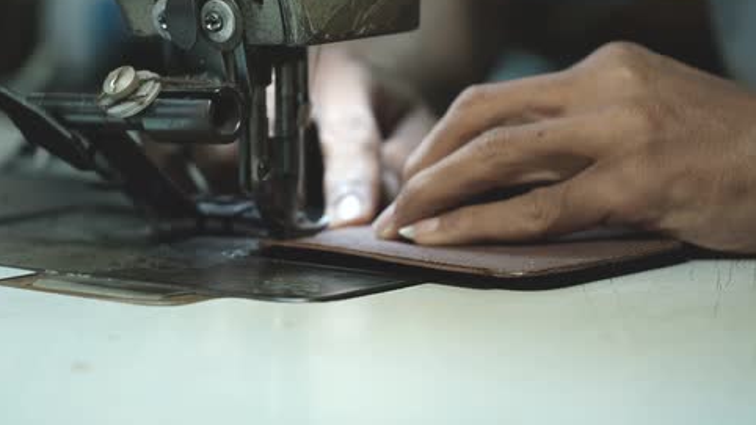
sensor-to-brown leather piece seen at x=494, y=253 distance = 72.4 cm
